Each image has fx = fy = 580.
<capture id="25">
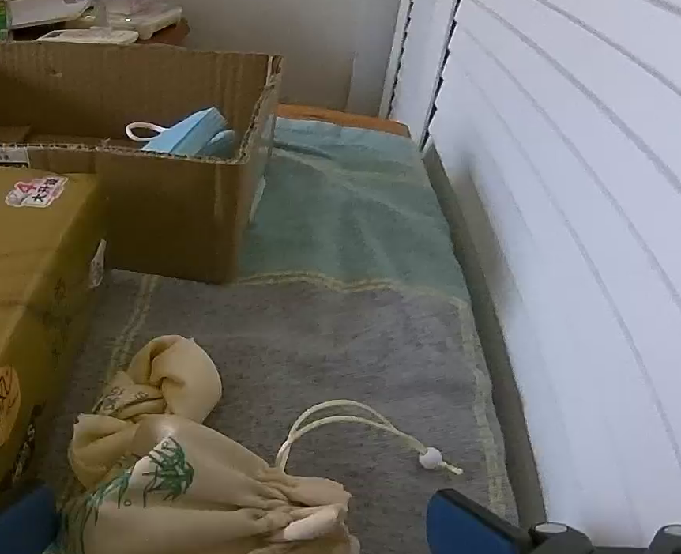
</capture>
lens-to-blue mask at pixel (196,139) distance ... 11.0 inches
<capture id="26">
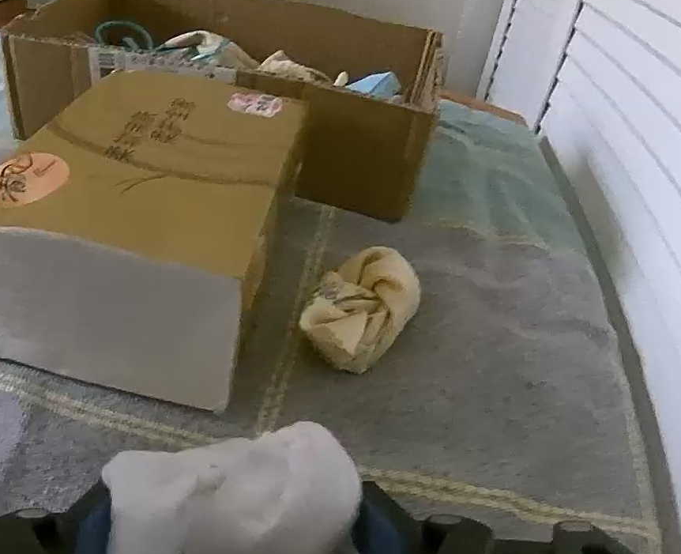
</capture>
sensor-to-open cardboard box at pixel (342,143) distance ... 10.7 inches
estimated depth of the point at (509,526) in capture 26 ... 6.8 inches
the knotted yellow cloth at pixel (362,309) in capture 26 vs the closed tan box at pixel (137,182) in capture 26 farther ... the knotted yellow cloth
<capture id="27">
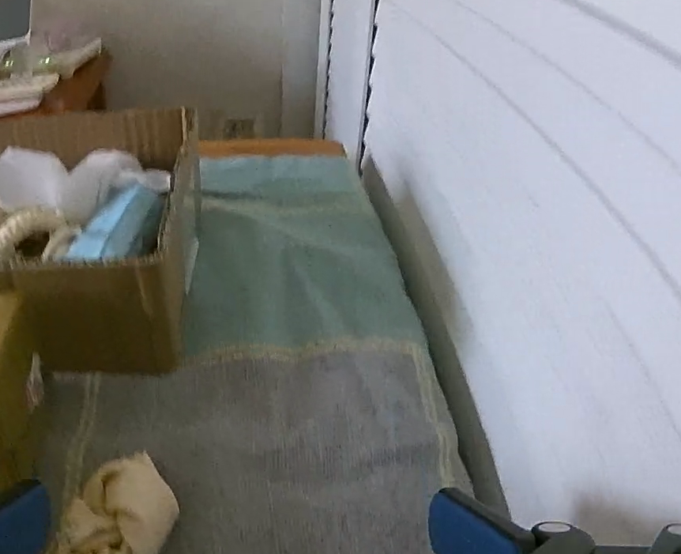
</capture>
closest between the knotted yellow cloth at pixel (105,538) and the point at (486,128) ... the knotted yellow cloth at pixel (105,538)
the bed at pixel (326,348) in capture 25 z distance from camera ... 9.2 inches
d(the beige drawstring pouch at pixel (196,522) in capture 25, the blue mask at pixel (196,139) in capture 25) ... 7.8 inches
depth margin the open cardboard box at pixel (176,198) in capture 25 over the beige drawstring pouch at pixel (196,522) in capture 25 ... 3.9 inches
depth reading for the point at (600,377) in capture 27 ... 6.6 inches
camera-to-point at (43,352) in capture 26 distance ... 6.9 inches
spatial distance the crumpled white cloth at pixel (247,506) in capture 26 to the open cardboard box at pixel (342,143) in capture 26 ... 7.6 inches
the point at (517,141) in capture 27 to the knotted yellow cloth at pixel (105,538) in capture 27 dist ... 8.1 inches
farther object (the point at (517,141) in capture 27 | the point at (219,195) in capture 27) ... the point at (219,195) in capture 27
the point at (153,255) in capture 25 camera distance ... 9.9 inches
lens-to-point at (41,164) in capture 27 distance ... 10.5 inches
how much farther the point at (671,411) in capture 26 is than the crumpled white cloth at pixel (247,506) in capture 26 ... 4.7 inches
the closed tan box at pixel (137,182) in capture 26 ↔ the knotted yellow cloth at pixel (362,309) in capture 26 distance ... 3.4 inches
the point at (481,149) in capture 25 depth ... 14.0 inches
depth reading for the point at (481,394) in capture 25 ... 9.3 inches
